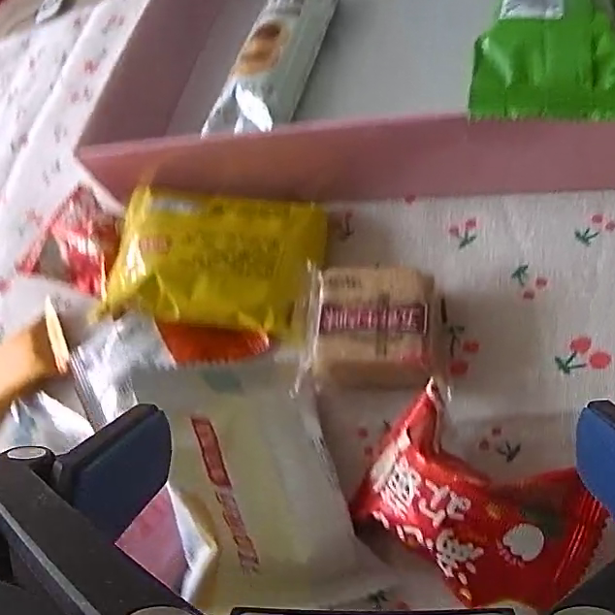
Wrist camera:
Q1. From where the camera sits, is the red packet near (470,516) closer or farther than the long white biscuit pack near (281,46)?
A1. closer

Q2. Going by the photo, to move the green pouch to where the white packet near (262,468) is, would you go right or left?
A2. left

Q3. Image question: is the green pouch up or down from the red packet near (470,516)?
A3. up

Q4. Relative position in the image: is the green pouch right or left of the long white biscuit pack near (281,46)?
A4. right

